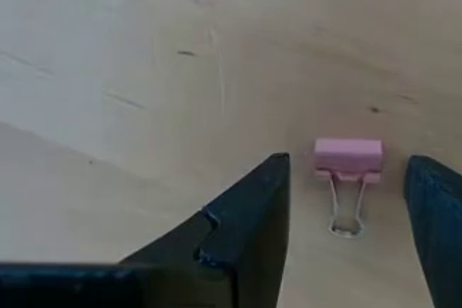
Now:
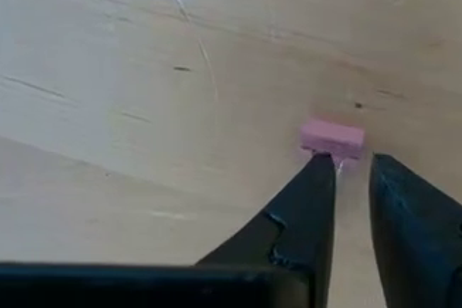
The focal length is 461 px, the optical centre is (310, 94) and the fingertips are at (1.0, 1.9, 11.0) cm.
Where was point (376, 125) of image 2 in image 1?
[394, 133]
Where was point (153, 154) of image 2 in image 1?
[145, 148]
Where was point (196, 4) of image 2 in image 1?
out of view
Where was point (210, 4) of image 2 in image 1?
out of view
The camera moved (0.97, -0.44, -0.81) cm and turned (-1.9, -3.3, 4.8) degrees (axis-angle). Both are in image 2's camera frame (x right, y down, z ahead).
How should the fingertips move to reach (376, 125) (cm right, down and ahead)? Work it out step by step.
Same point in image 1: (394, 133)
Lens distortion: small
Without the rotation = (394, 133) rotated by (1.9, 3.3, -4.8) degrees = (424, 110)
Disparity in x = 424 - 376 = 48 px
Pixels from centre = 424 - 310 = 114 px
Depth = (focal length * move right - pixels from centre * move ahead) / disparity = (461 * 0.97 - 114 * (-0.81)) / 48 = (447.17 - (-92.34)) / 48 = 539.51 / 48 = 11.2 cm
Right of the camera = (x - centre x) * depth / focal length = (376 - 310) * 11.2 / 461 = 1.6 cm
Down from the camera = (y - centre y) * depth / focal length = (125 - 94) * 11.2 / 461 = 0.8 cm
Offset = (right, down, depth) - fingertips = (1.6, 0.8, 11.2) - (1.0, 1.9, 11.0) = (0.6, -1.1, 0.2) cm
Between the fingers? maybe
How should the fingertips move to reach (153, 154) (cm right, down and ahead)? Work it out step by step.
Same point in image 1: (145, 148)
Lens distortion: small
Without the rotation = (145, 148) rotated by (1.9, 3.3, -4.8) degrees = (179, 144)
Disparity in x = 179 - 153 = 26 px
Pixels from centre = 179 - 310 = -131 px
Depth = (focal length * move right - pixels from centre * move ahead) / disparity = (461 * 0.97 - (-131) * (-0.81)) / 26 = (447.17 - 106.11) / 26 = 341.06 / 26 = 13.1 cm
Right of the camera = (x - centre x) * depth / focal length = (153 - 310) * 13.1 / 461 = -4.5 cm
Down from the camera = (y - centre y) * depth / focal length = (154 - 94) * 13.1 / 461 = 1.7 cm
Offset = (right, down, depth) - fingertips = (-4.5, 1.7, 13.1) - (1.0, 1.9, 11.0) = (-5.5, -0.2, 2.1) cm
Between the fingers? no
